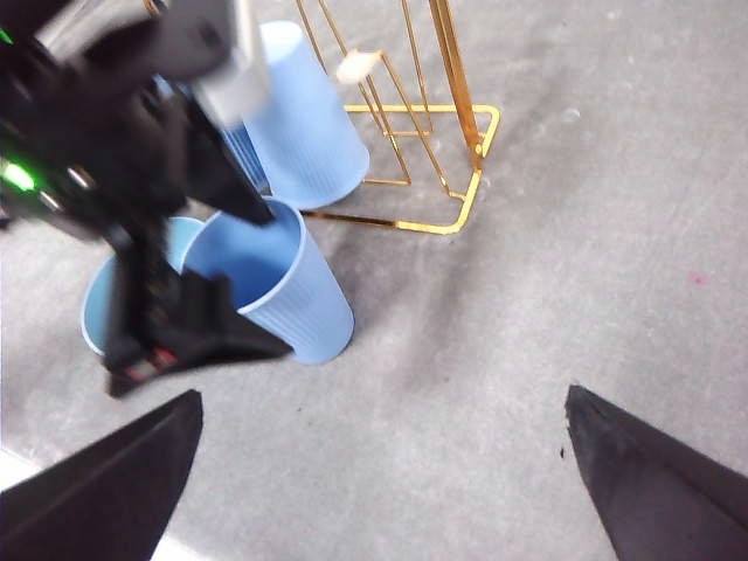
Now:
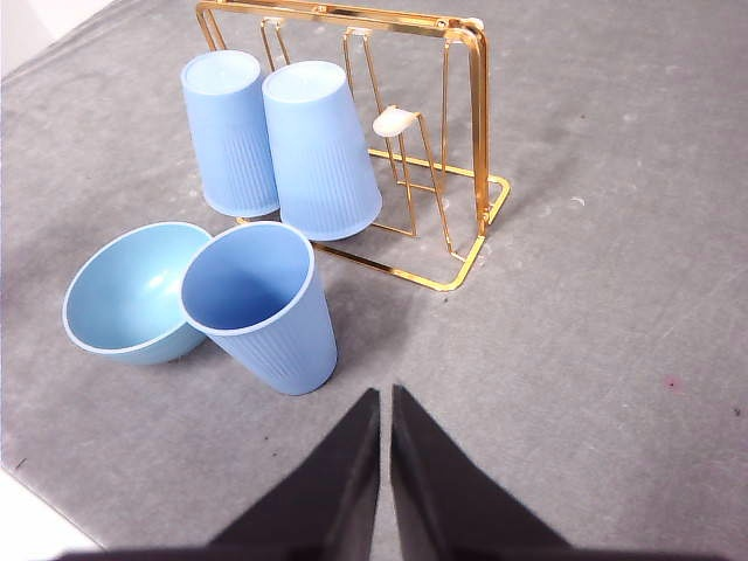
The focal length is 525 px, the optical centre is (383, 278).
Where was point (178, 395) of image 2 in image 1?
[209, 385]
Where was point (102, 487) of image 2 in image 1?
hidden
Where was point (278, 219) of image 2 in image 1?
[270, 193]
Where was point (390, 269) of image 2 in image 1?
[392, 223]
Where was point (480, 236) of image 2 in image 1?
[477, 170]
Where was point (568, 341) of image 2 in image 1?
[583, 258]
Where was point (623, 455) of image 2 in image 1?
[656, 361]
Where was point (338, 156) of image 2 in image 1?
[312, 116]
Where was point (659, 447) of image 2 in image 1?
[693, 346]
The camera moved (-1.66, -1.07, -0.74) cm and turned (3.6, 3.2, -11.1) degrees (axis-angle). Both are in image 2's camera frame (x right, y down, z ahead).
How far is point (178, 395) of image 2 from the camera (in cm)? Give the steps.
Match in image 1: (209, 385)
Lens distortion: small
With the camera's turn undone = (209, 385) rotated by (-3.6, -3.2, 11.1) degrees = (152, 382)
Parallax in x = 152 − 178 = -26 px
Pixels from centre = 152 − 383 = -231 px
Depth = (focal length × move right − pixels from centre × move ahead) / parallax = (525 × (-1.66) − (-231) × (-0.74)) / (-26) = (-871.5 − 170.94) / (-26) = -1042.44 / (-26) = 40.1 cm
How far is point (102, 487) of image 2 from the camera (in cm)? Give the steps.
Match in image 1: hidden, so can't triangulate
Depth by eye ≈ 35.9 cm
